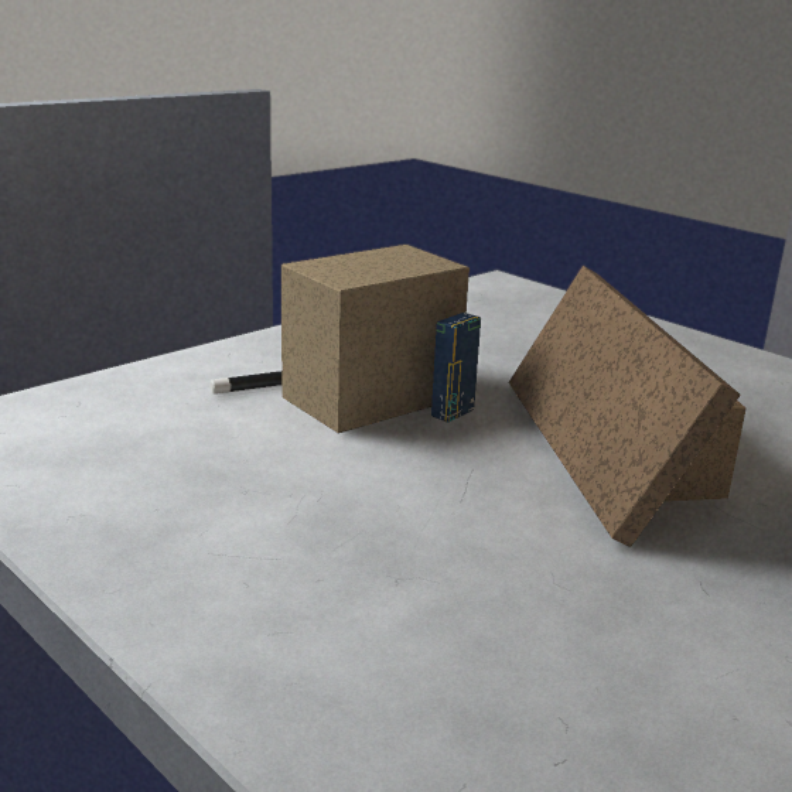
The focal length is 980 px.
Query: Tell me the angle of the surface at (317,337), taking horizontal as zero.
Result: 90°
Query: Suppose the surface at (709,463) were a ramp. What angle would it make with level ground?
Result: 90°
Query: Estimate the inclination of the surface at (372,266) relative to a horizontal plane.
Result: 0°
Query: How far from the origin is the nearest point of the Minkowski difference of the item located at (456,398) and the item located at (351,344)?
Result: 0.5 centimeters
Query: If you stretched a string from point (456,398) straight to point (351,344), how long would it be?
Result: 7.1 centimeters
